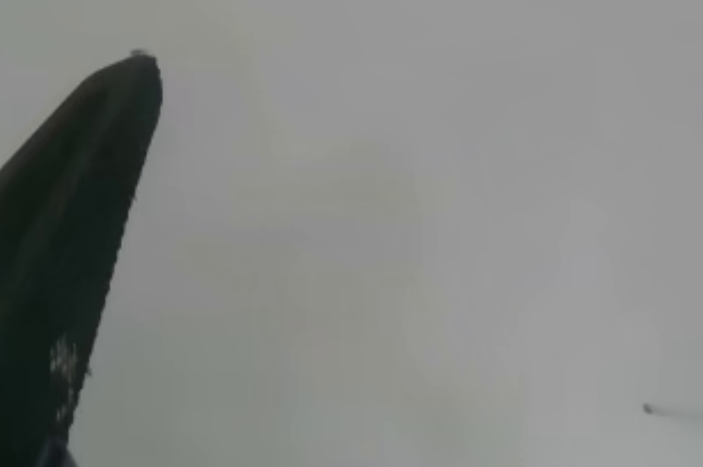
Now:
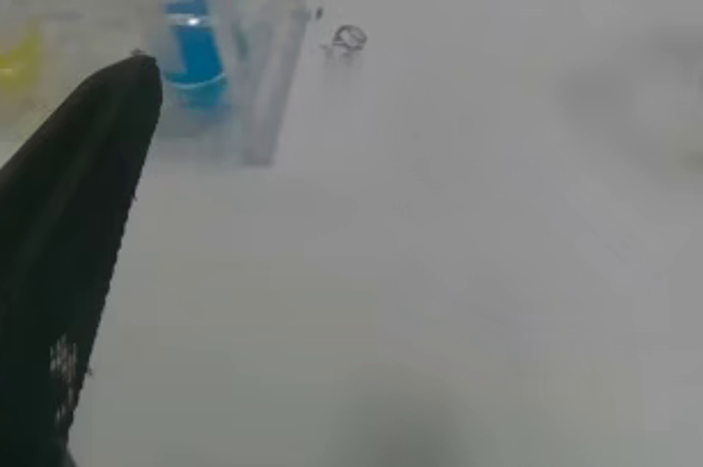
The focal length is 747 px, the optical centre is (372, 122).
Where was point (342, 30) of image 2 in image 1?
out of view
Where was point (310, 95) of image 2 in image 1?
out of view
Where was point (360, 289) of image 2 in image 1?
out of view
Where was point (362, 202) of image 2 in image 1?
out of view
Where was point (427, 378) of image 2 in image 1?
out of view
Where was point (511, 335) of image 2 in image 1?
out of view
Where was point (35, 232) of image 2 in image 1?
on the gripper
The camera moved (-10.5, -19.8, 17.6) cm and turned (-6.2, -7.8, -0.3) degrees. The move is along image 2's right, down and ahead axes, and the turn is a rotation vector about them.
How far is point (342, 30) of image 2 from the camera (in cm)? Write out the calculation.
In image 1: out of view, so can't triangulate
Depth by eye ≈ 31.8 cm
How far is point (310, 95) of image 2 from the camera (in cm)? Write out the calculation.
In image 1: out of view, so can't triangulate
Depth by eye ≈ 29.4 cm
